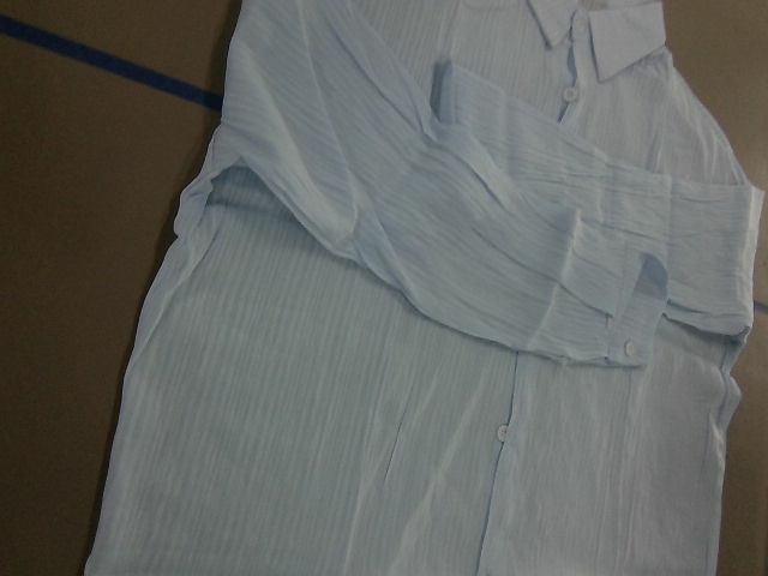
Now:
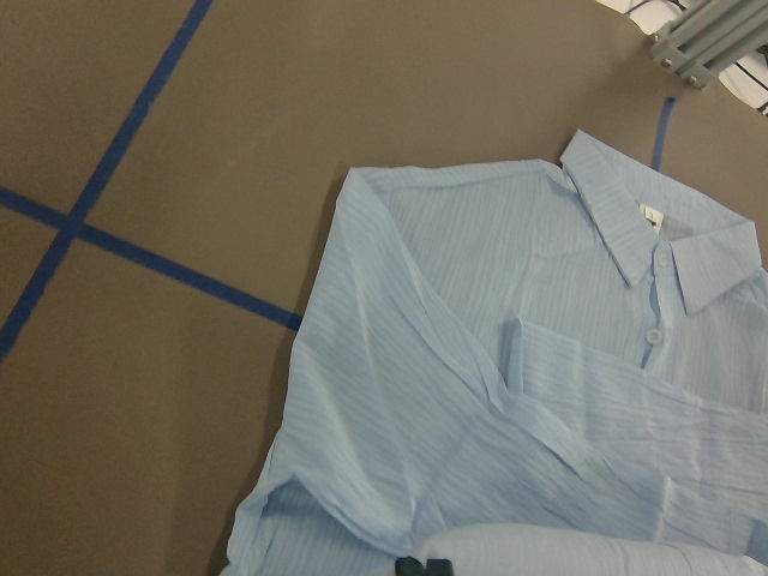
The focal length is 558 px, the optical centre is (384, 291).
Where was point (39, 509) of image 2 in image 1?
out of view
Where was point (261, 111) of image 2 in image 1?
out of view
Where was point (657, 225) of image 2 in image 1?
out of view
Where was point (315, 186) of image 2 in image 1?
out of view
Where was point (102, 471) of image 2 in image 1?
[13, 263]
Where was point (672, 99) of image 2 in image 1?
out of view
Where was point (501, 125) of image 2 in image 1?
out of view
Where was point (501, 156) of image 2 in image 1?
out of view
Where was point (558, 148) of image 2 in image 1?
out of view
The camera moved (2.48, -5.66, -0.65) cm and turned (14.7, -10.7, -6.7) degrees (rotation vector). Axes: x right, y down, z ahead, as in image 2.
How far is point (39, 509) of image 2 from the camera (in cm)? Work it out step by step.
Same point in image 1: out of view, so can't triangulate
Estimated depth: about 29.2 cm
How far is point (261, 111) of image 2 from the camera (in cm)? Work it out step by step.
Same point in image 1: out of view, so can't triangulate
Estimated depth: about 39.0 cm
